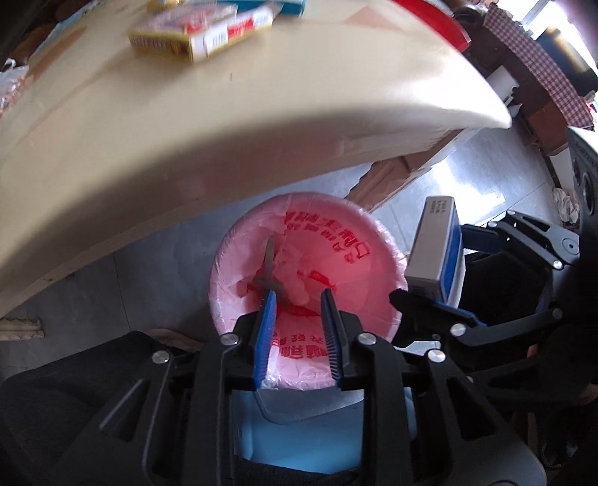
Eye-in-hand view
Would the beige table @ (186, 131) be farther from the viewpoint than the point at (140, 322)?

no

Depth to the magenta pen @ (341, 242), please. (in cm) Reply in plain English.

No magenta pen in view, so I can't say.

How much more remote from the camera is the pink bag @ (336, 243) than the point at (291, 62) (cm)? Reply in plain English.

Just about 27.7 cm.

How long would a straight line from the box @ (435, 246) to the point at (358, 262) be (cm)? Reply in plain English.

It comes to 27.1 cm.

